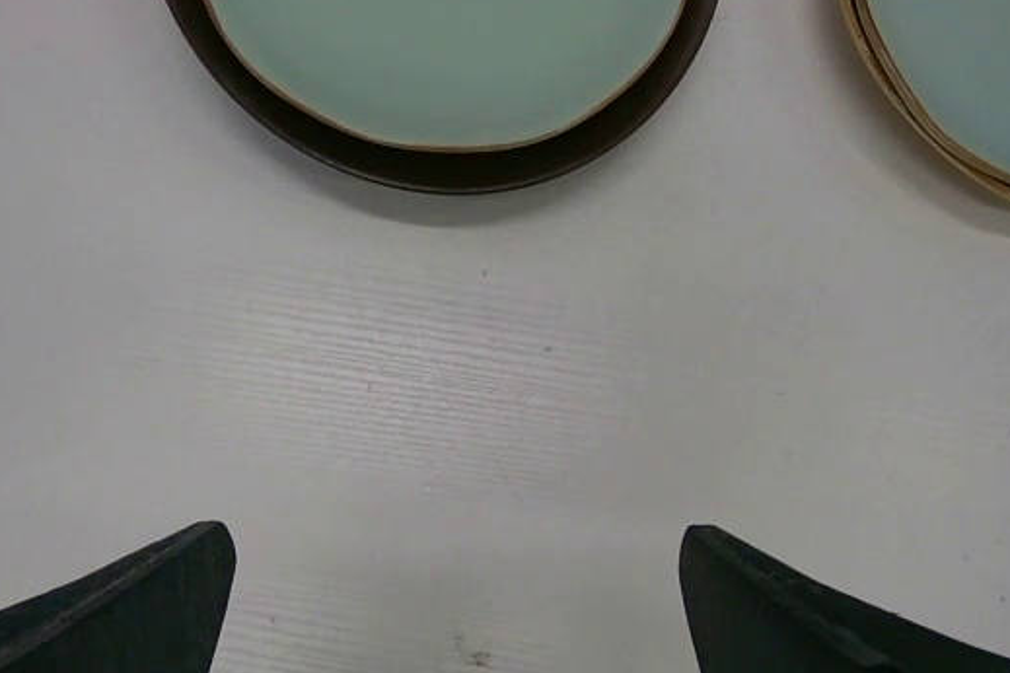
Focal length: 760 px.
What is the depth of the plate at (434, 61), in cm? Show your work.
Actual size ≈ 15.2 cm
Opposite edges: (242, 62), (649, 62)
Apparent size = 649 − 242 = 407 px
Distance = focal length × actual size ÷ apparent size = 760 × 15.2 ÷ 407 = 28.4 cm
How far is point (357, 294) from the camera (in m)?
0.308
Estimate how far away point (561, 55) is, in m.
0.297
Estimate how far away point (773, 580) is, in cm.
10.9
